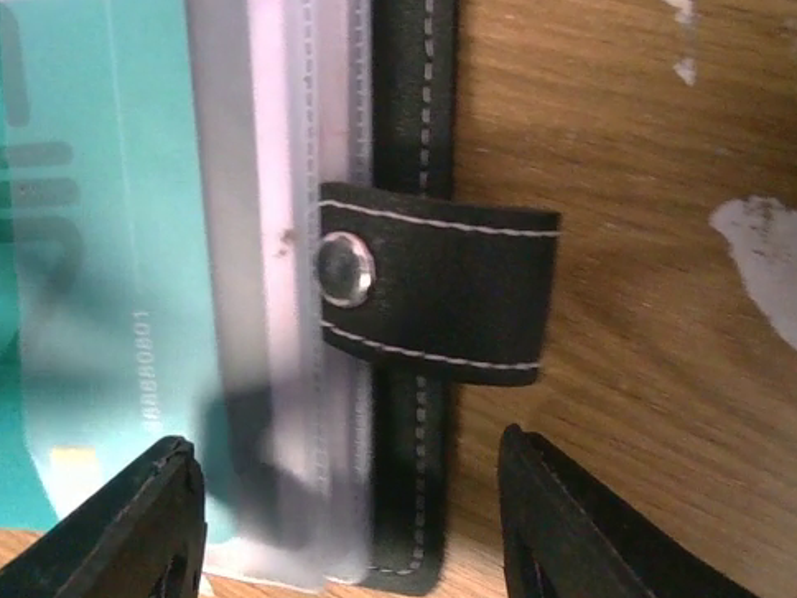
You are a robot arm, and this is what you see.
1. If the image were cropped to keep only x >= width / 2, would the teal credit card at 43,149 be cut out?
yes
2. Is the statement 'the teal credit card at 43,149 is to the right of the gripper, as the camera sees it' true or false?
false
